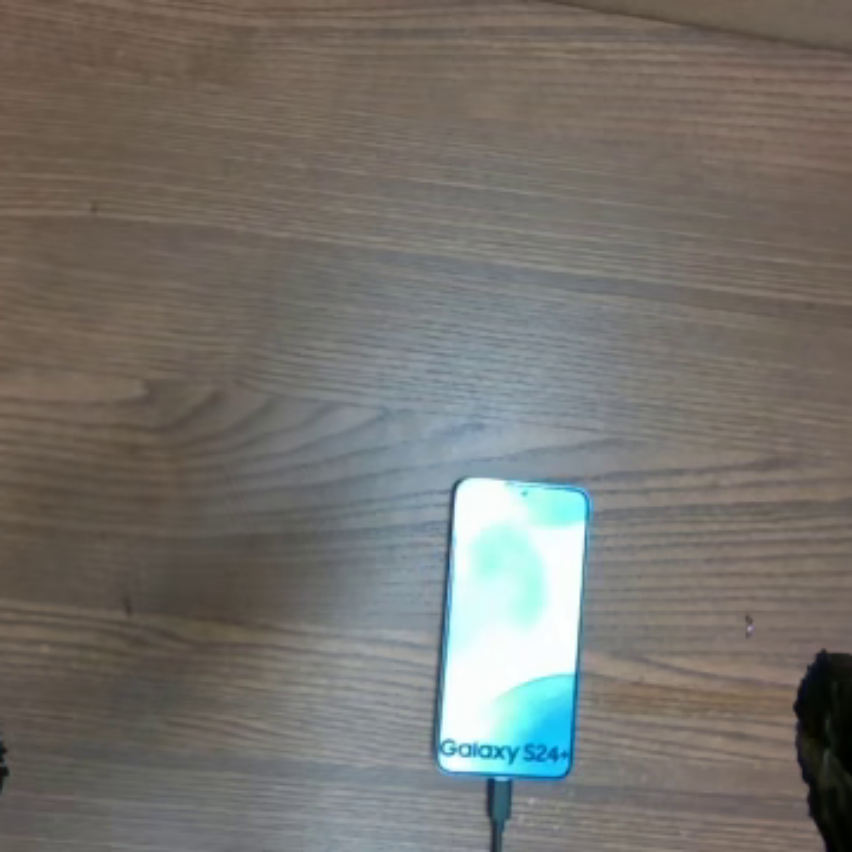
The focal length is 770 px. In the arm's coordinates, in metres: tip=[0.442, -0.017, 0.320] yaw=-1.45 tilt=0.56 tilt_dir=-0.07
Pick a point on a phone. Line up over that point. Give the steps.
Phone: pixel (510, 647)
Spot straight below the gripper: (303, 547)
Error right in the picture ~ 0.112 m
Error up in the picture ~ -0.054 m
Picture right, in the arm's axes = (cos(yaw), sin(yaw)) = (cos(-1.45), sin(-1.45)) = (0.121, -0.993)
Picture up, in the arm's axes = (-sin(yaw), cos(yaw)) = (0.993, 0.121)
Move = error right * picture right + error up * picture up = 0.112 * (0.121, -0.993) + (-0.054) * (0.993, 0.121) = (-0.040, -0.118) m
Target = tip + move = (0.442, -0.017) + (-0.040, -0.118) = (0.402, -0.135) m
Distance to move = sqrt((-0.040)**2 + (-0.118)**2) = 0.125 m
Lined up before the move (within 0.02 m)? 0.125 >= 0.02, so no
